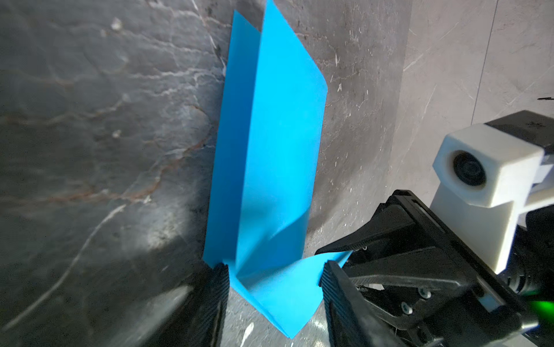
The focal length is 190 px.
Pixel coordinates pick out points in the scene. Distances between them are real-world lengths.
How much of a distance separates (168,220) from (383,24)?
36.9cm

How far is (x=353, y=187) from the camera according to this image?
0.923ft

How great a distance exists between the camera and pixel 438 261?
0.12 m

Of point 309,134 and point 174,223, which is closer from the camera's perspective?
point 174,223

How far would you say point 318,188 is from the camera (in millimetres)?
180

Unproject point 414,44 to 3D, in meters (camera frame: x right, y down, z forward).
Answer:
(0.417, -0.339, 0.584)

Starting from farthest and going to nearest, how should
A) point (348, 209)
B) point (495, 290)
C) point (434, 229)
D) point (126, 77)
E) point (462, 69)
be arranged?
point (462, 69) > point (348, 209) > point (434, 229) > point (495, 290) > point (126, 77)

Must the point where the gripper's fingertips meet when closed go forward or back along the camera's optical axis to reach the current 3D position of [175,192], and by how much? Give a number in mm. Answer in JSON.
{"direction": "back", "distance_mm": 22}

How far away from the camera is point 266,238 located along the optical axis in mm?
110

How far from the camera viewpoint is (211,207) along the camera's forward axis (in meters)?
0.09

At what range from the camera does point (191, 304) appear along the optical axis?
0.232 ft

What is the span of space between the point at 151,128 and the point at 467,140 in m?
0.15

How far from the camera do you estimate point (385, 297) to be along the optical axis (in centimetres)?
14.7

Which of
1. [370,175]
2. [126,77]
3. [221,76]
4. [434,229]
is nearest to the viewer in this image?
[126,77]

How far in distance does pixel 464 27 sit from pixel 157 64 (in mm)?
778

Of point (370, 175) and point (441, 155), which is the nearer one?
point (441, 155)

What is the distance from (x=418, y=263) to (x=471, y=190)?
5.1 cm

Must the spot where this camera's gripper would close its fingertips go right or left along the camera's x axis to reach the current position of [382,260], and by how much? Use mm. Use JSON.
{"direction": "right", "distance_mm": 70}

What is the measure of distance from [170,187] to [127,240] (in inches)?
0.77

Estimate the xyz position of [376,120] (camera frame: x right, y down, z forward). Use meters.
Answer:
(0.183, -0.075, 0.353)

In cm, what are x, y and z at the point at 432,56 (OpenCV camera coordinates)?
(45.8, -29.5, 56.5)

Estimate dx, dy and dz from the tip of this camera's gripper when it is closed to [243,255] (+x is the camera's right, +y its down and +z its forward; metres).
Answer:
(-0.015, -0.009, 0.000)

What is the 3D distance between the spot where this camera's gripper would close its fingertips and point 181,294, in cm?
4.1

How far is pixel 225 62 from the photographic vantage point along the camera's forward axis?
82 millimetres

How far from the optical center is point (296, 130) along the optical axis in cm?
12.1

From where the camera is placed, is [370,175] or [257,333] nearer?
[257,333]

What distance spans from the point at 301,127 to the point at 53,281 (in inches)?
4.65
